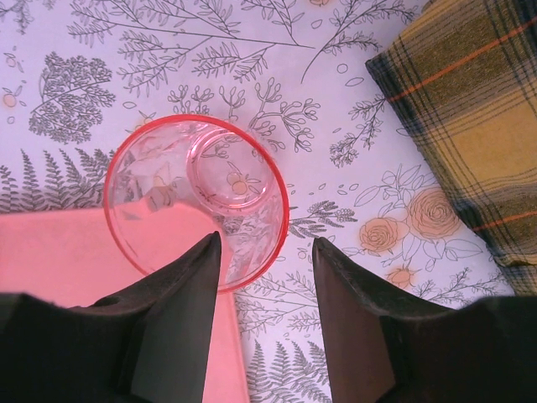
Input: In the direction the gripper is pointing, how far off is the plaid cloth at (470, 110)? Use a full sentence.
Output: The approach-axis offset between the TCP and the plaid cloth at (470, 110) is 6.5 cm.
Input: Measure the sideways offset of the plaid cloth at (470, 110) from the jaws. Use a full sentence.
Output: The horizontal offset in the image from the tool tip to the plaid cloth at (470, 110) is 10.6 cm to the right.
